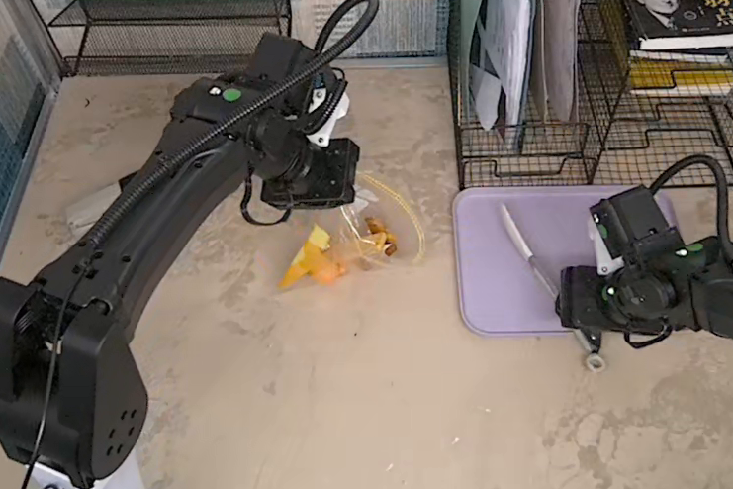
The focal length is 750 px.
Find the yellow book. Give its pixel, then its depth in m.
(670, 72), 0.922 m
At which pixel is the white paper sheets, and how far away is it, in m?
(512, 20), 0.903 m
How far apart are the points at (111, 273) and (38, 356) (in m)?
0.09
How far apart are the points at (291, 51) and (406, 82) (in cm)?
54.9
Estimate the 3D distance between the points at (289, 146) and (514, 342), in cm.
42.1
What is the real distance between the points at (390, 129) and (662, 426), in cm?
54.9
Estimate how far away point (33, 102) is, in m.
1.22
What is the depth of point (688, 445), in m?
0.85
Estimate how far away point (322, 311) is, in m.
0.96
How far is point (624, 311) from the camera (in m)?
0.78
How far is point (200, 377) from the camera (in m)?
0.91
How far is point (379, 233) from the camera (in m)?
0.93
